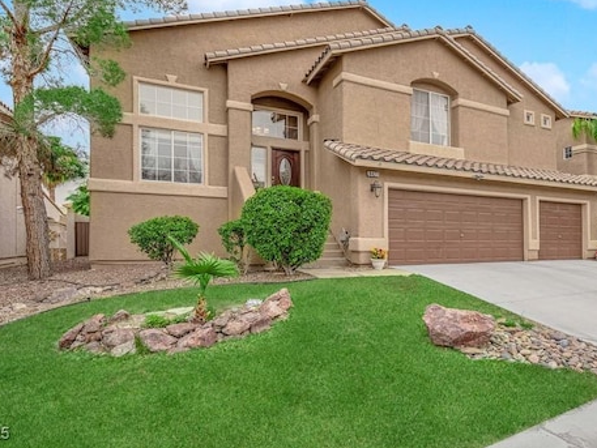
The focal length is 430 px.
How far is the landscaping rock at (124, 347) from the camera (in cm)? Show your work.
Edges: (109, 352), (135, 345)
Physical size ≈ 34.9 cm
Size in pixels = √((135 - 109)² + (352 - 345)²) = 27 px
Depth = focal length × physical size / size in pixels = 430 × 34.9 / 27 = 555.8 cm
